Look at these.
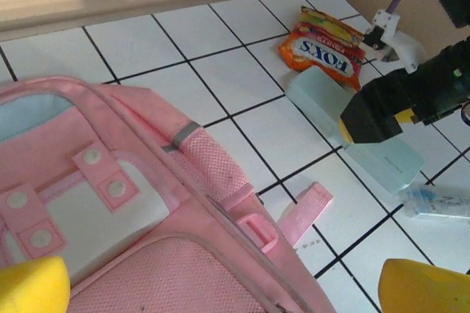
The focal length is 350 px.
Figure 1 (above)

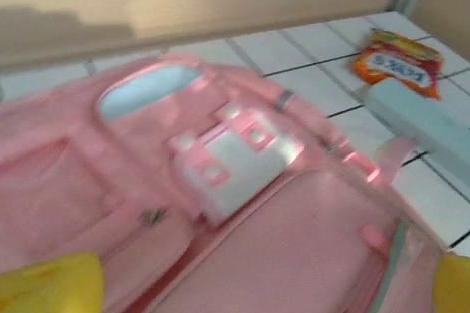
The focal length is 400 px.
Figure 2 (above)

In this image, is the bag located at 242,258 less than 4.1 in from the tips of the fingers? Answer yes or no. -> no
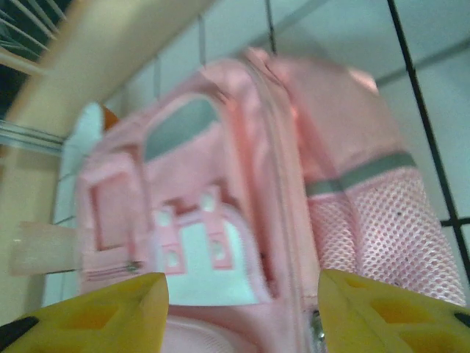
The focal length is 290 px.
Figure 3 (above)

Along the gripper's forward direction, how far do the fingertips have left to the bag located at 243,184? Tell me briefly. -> Estimated 4.1 in.
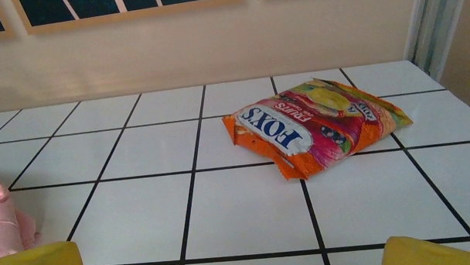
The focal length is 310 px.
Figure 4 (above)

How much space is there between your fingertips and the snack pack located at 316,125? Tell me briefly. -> About 8.2 in.
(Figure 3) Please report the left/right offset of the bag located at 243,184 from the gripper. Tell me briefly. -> Maybe 0.1 in right.
